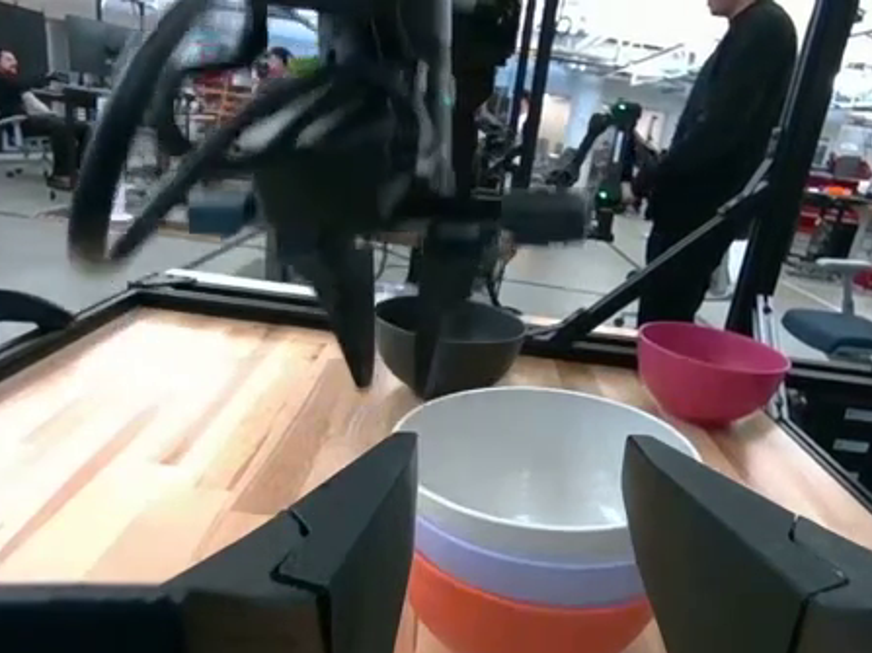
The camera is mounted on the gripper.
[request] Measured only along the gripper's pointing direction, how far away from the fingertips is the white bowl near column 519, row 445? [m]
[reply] Roughly 0.231m.
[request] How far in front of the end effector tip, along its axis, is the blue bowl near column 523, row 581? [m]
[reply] The blue bowl near column 523, row 581: 0.112m.
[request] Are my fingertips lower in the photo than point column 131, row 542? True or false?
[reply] False.
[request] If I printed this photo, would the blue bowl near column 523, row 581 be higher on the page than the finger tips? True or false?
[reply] False.
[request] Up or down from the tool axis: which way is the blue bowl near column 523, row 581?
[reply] To aim directly at the blue bowl near column 523, row 581, the end effector must shift, in its own frame, down.
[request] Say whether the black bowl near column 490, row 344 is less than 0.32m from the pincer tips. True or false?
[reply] false
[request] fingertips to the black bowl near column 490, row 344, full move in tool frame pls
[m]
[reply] The TCP reaches the black bowl near column 490, row 344 after a tool-frame translation of 0.002m to the right, 0.122m down and 0.425m forward.
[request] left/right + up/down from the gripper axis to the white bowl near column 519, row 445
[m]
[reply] It's 0.015m to the right and 0.118m down in the gripper's frame.
